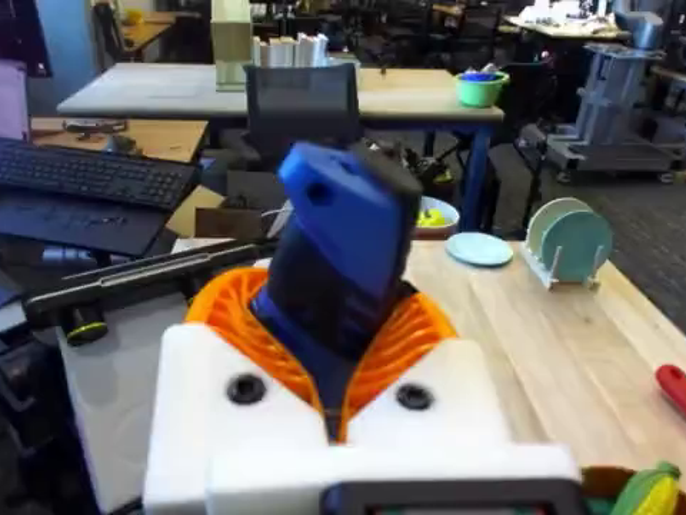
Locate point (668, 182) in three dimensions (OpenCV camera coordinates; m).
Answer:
(2.303, -0.535, 3.776)

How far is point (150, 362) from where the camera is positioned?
0.924 feet

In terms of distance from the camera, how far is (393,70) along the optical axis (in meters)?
2.96

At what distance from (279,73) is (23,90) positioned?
0.94 m

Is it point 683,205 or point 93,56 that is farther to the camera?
point 683,205

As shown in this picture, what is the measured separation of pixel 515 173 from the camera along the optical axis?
3646mm

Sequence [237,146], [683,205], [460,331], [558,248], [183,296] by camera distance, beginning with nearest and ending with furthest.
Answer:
1. [183,296]
2. [460,331]
3. [558,248]
4. [237,146]
5. [683,205]

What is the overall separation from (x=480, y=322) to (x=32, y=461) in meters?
0.58

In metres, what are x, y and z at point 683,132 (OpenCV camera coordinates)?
(2.465, -0.909, 3.852)

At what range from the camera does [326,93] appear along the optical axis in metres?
2.14

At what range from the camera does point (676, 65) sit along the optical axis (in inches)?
147.17

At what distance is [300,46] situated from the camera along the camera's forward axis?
2.19m

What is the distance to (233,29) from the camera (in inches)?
92.40

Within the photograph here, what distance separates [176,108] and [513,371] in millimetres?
1880

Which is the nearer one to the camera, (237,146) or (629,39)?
(237,146)

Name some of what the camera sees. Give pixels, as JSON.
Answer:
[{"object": "screwdriver", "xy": [340, 272]}]

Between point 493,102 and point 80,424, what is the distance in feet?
8.25

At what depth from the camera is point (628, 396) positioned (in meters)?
0.65
